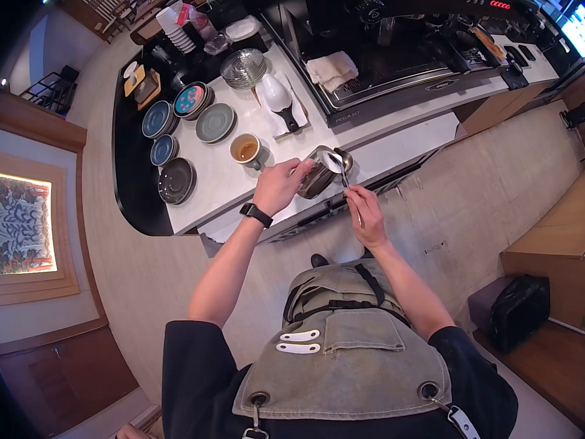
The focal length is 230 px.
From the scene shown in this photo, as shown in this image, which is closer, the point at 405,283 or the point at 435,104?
the point at 405,283

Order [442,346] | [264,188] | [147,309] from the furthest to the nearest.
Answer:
[147,309], [264,188], [442,346]

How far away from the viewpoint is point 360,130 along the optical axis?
0.574 metres

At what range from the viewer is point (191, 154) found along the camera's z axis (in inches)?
26.27

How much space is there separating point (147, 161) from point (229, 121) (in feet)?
1.071

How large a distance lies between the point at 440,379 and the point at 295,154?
58.5cm

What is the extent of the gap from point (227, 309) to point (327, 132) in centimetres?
50.0

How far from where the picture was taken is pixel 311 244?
1452 millimetres

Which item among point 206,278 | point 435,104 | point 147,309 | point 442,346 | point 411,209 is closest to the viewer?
point 442,346

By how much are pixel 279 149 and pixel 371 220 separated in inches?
12.79

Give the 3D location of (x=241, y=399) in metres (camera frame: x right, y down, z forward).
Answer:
(-0.063, 0.204, 0.190)

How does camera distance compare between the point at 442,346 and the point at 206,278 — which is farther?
the point at 206,278

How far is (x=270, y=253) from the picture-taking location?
152.2cm

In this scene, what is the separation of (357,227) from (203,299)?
33.5 cm

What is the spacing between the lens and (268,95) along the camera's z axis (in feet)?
1.883

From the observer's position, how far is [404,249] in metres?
1.330

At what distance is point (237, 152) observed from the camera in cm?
60.7

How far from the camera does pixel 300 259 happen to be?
145.1cm

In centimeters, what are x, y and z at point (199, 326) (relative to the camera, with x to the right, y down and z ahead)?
(-16.1, 18.0, 32.7)

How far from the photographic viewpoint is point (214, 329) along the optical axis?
33.7 cm

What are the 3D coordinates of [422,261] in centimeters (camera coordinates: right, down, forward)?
(85.4, 28.1, 129.2)

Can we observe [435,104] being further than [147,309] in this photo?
No

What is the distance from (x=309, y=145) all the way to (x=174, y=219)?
0.484 meters
